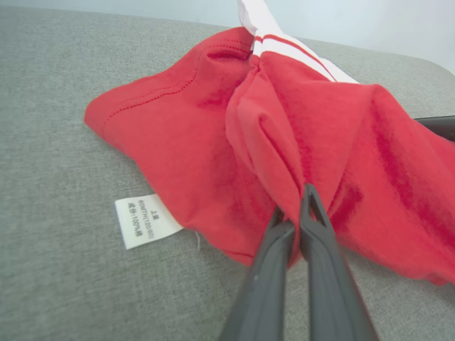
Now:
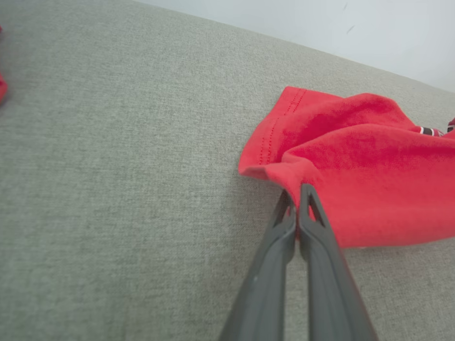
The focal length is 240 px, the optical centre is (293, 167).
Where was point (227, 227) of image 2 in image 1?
[45, 315]
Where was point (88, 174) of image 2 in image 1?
out of view
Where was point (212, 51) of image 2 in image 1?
[52, 53]
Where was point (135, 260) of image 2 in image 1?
out of view
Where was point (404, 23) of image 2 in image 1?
out of view
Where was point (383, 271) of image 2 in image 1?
[290, 306]
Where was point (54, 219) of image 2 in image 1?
out of view
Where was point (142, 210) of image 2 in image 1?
out of view
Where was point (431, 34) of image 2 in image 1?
out of view
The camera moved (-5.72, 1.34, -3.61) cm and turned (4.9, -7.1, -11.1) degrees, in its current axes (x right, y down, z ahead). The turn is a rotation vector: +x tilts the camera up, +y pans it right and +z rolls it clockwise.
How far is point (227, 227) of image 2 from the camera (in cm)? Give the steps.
In image 1: (45, 315)
Lens distortion: too large to triangulate
Depth ≈ 12.7 cm
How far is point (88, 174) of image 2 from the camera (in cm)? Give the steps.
In image 1: out of view, so can't triangulate
Depth ≈ 11.8 cm
